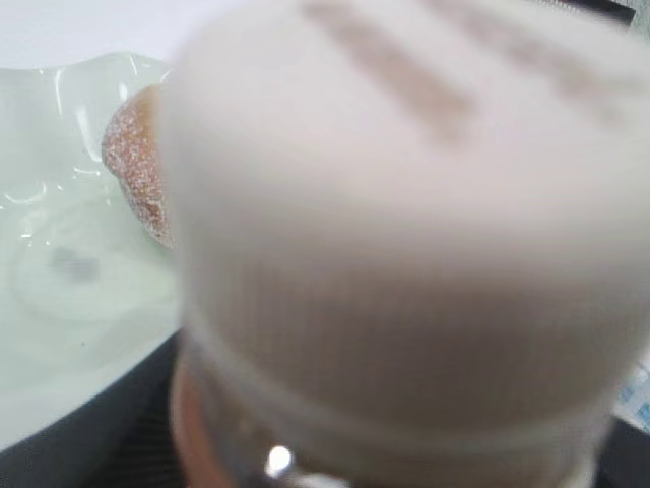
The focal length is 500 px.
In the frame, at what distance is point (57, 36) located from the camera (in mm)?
459

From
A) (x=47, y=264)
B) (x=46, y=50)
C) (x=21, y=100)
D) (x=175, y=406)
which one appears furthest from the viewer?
(x=46, y=50)

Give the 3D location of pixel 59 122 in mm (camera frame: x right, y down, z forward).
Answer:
(-147, -58, 279)

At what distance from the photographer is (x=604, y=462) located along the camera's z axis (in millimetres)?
67

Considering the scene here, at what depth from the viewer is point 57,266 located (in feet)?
0.795

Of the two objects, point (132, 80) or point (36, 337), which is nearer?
point (36, 337)

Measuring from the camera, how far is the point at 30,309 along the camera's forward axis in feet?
0.730

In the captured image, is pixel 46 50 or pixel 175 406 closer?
pixel 175 406

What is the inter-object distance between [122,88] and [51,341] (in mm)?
148

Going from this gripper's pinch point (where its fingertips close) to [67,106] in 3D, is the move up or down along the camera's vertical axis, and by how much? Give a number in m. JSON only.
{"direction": "up", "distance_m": 0.099}

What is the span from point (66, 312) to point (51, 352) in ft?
0.067

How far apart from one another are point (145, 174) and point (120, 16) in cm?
36.9

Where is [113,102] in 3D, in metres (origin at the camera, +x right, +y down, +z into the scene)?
(-0.121, -0.071, 0.287)

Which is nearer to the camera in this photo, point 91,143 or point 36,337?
point 36,337

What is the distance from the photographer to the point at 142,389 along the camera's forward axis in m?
0.087

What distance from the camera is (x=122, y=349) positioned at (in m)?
0.209

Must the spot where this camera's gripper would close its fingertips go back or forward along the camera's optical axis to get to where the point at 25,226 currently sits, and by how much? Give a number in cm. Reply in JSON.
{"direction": "forward", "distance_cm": 14.0}

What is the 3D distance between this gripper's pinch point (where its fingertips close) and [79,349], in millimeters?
138

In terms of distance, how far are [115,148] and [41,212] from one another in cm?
8.1

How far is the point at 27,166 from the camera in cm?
27.2

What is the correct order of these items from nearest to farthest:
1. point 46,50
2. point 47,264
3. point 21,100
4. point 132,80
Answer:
1. point 47,264
2. point 21,100
3. point 132,80
4. point 46,50

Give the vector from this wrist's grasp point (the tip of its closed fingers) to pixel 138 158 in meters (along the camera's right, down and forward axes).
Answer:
(-0.082, -0.061, 0.094)

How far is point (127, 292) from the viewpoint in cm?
23.2

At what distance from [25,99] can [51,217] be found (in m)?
0.065

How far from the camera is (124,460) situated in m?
0.075

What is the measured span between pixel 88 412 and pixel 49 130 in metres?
0.241

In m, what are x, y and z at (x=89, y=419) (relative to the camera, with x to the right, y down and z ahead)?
(-0.037, 0.030, 0.078)
